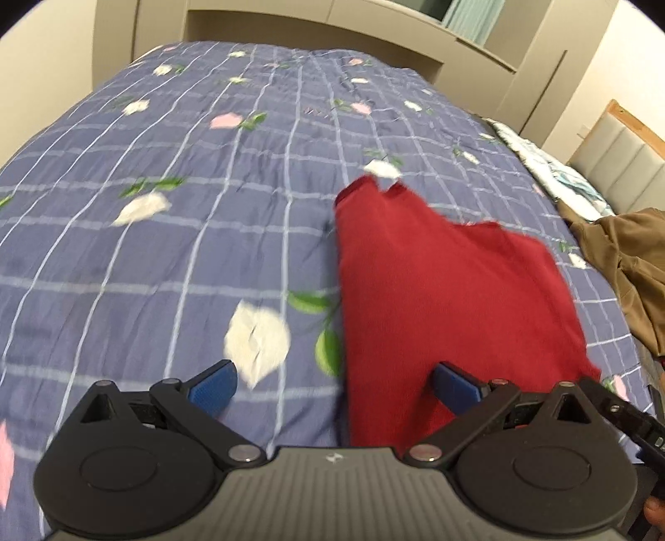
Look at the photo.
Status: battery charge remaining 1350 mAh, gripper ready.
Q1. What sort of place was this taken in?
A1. A bedroom

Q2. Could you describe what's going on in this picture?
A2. A folded red cloth lies on a bed covered with a blue-purple sheet patterned with white lines, flowers and leaves. The black jaws of a gripper with blue pads reach in from the bottom of the view. Beige furniture stands at the far end, and a padded headboard and a brown cloth are on the right.

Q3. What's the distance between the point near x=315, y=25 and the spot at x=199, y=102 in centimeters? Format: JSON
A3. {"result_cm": 131.7}

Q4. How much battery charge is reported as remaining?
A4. The remaining battery charge is reported as 1350 mAh.

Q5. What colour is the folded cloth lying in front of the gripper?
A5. The folded cloth is red.

